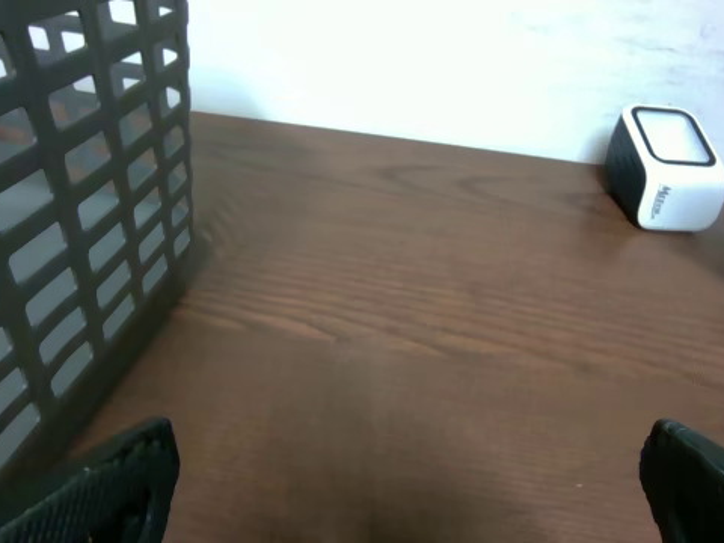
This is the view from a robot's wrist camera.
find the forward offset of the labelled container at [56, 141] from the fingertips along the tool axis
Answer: 11.1 cm
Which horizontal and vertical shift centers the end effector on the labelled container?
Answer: 12.8 cm to the left, then 3.7 cm up
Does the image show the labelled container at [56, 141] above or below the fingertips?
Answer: above
